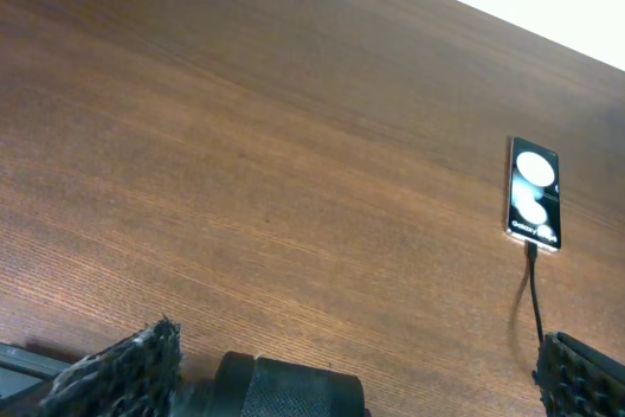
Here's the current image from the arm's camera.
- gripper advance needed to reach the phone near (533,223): 342 mm
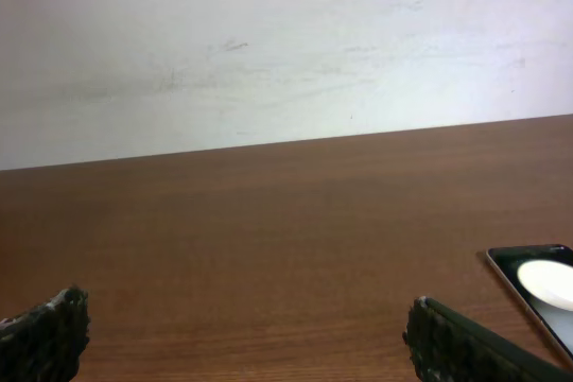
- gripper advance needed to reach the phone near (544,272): 165 mm
